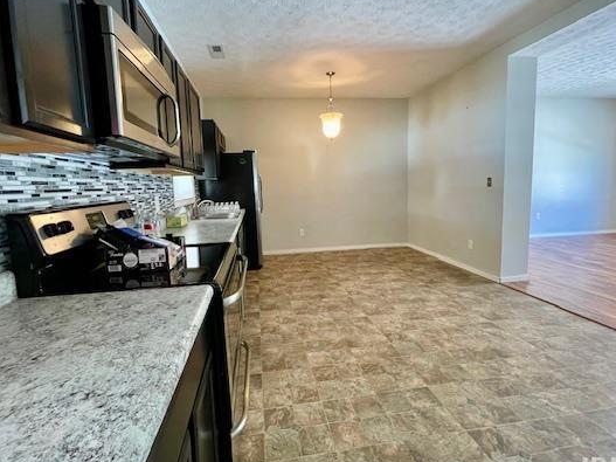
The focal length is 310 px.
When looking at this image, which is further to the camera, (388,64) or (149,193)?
(388,64)

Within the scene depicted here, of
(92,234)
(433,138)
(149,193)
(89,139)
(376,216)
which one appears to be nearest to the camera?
(89,139)

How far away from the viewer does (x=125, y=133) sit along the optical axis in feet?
3.04

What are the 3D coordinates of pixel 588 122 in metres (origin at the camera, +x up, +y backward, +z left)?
(2.05, -5.82, -5.22)

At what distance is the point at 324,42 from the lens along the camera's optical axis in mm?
2851

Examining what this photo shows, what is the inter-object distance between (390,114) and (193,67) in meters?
3.20

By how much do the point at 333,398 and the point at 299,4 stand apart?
8.67ft

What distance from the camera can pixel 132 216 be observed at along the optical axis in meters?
1.63

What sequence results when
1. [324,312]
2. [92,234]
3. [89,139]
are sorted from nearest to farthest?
1. [89,139]
2. [92,234]
3. [324,312]

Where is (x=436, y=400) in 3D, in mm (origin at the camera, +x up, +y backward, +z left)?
(-884, -1710, -671)

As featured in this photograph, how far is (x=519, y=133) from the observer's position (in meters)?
3.20

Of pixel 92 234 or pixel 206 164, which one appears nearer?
pixel 92 234

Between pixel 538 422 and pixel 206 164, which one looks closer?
pixel 538 422

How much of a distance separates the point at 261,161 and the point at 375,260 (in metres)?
2.31

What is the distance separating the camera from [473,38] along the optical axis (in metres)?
2.91

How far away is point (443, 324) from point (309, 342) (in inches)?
43.1

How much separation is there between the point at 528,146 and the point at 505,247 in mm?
1073

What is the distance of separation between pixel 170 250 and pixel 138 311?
1.11 ft

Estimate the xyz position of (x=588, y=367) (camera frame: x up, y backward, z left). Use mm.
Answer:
(-805, -1956, -1666)

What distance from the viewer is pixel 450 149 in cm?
408

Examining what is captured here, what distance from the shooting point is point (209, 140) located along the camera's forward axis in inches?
133

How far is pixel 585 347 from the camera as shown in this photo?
85.1 inches

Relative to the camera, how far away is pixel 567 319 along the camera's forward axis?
2.57 metres
